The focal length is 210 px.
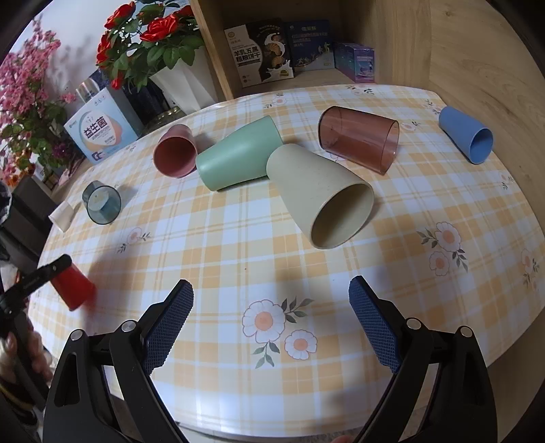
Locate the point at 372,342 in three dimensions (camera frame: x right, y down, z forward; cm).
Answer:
(4.8, 5.3, 7.8)

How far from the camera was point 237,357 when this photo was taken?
0.156 m

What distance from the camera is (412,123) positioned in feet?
0.945

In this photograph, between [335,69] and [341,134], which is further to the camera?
[335,69]

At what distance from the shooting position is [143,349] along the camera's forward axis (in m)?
0.061

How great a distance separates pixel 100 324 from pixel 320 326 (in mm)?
280

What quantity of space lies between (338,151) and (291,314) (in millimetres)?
202

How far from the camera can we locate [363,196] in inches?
7.05

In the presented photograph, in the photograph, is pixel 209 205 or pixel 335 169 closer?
pixel 335 169

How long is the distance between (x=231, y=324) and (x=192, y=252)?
0.315 feet

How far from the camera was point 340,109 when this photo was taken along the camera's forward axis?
0.227 meters

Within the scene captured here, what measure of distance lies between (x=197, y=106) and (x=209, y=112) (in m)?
0.067

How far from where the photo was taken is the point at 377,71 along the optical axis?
1.364 feet

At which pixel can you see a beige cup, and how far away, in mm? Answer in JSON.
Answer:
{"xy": [324, 198], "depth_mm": 147}

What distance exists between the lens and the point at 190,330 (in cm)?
17.8

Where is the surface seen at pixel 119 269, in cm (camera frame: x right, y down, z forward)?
(-21.3, 6.1, 24.0)

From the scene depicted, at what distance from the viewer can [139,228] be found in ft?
0.897

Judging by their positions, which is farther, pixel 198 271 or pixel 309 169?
pixel 198 271
